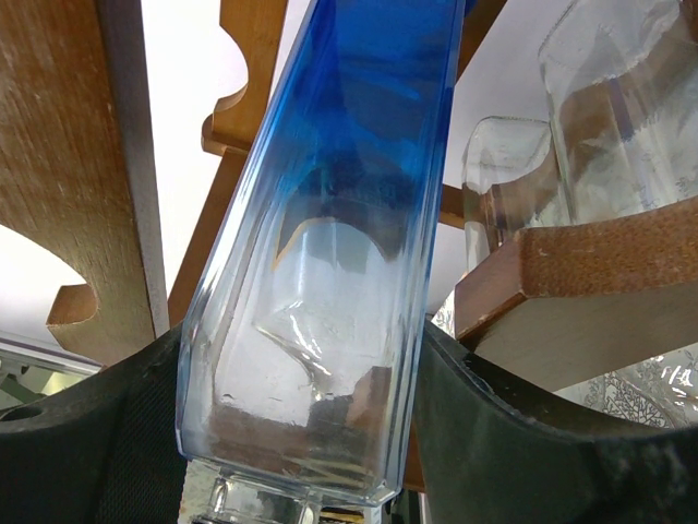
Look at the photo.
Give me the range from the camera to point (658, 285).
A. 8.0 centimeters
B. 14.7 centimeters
A
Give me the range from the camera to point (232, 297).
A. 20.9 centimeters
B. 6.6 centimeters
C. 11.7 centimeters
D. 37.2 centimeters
C
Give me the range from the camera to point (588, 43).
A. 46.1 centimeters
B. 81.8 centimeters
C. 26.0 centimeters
C
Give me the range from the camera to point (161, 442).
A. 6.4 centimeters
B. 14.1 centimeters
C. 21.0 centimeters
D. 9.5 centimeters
D
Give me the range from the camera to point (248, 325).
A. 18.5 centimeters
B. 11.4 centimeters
B
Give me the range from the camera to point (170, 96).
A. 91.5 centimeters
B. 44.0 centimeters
B
